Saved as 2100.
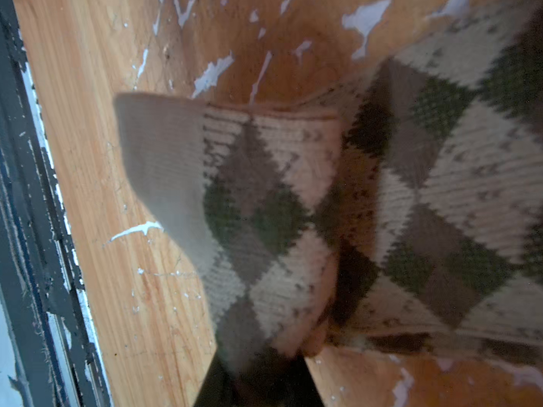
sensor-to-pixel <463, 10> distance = 2.9 inches
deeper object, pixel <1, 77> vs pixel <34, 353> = pixel <34, 353>
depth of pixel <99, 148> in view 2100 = 5.4 inches
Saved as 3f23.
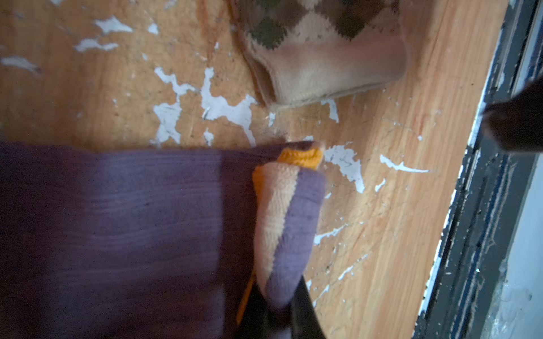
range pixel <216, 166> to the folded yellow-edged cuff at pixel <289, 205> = 1.5 inches
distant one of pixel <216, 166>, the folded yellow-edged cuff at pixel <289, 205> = pixel <216, 166>
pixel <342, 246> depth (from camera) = 4.8 inches
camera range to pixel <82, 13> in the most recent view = 2.6 inches
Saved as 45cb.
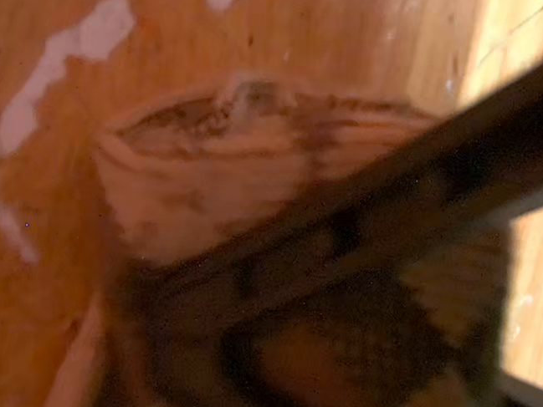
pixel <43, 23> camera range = 3.1 inches
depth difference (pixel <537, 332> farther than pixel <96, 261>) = 2.8 inches
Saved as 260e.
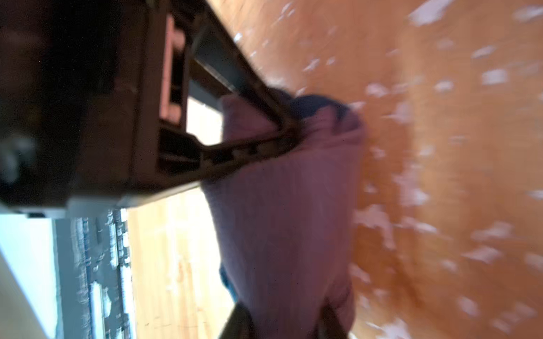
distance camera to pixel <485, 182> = 3.7 inches
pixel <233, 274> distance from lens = 3.3 inches
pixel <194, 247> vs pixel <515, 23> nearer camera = pixel <515, 23>
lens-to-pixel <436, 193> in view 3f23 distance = 5.8 inches
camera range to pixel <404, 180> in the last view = 4.2 inches
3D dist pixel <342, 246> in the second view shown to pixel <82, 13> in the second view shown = 6.2 inches
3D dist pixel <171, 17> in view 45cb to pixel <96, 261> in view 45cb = 1.5 inches
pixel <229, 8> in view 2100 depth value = 3.8 inches
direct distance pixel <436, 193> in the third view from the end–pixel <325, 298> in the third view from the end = 4.5 inches
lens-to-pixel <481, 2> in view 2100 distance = 2.8 inches
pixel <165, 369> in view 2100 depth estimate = 5.8 inches
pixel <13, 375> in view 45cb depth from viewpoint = 3.6 inches
